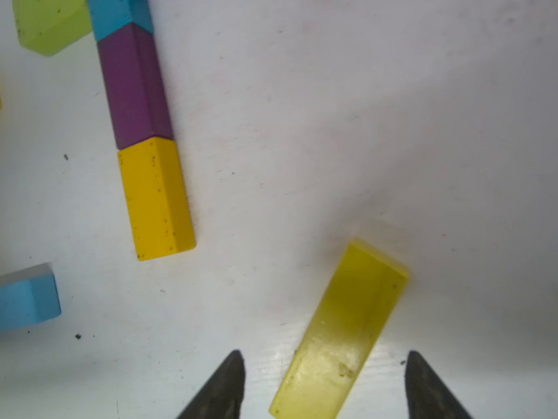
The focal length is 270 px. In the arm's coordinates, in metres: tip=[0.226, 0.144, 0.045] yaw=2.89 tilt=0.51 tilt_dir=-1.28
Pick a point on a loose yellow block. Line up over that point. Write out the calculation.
Loose yellow block: pixel (362, 296)
Spot straight below the gripper: (338, 329)
Error right in the picture ≈ 0.011 m
Error up in the picture ≈ 0.015 m
Picture right, in the arm's axes = (cos(yaw), sin(yaw)) = (cos(2.89), sin(2.89)) = (-0.969, 0.249)
Picture up, in the arm's axes = (-sin(yaw), cos(yaw)) = (-0.249, -0.969)
Move = error right · picture right + error up · picture up = 0.011 · (-0.969, 0.249) + 0.015 · (-0.249, -0.969) = (-0.014, -0.012) m
New position = tip + move = (0.226, 0.144) + (-0.014, -0.012) = (0.212, 0.132) m
Distance to move = √((-0.014)² + (-0.012)²) = 0.018 m
Lined up before moving (within 0.02 m)? 0.018 < 0.02, so yes
